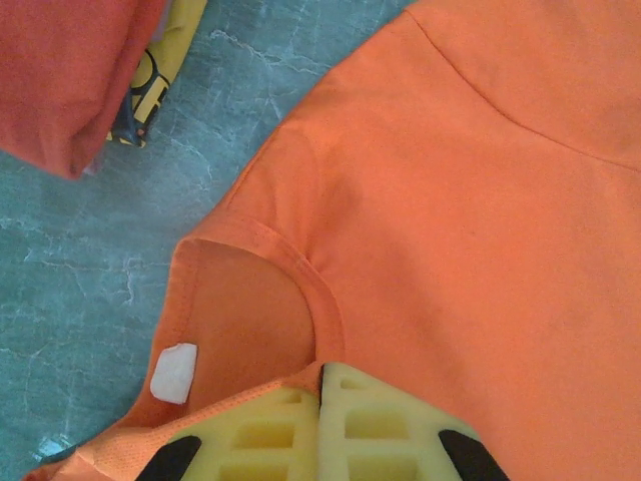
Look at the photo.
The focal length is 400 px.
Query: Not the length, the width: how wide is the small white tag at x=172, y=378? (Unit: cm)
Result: It's about 1.6 cm across.
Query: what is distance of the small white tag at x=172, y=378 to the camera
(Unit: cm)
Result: Around 15.9 cm.
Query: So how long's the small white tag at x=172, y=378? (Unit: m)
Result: About 0.023 m.
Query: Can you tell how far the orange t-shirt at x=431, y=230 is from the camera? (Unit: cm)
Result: The camera is 19.3 cm from the orange t-shirt at x=431, y=230.
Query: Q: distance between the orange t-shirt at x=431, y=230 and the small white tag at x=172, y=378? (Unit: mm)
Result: Estimated: 134 mm.
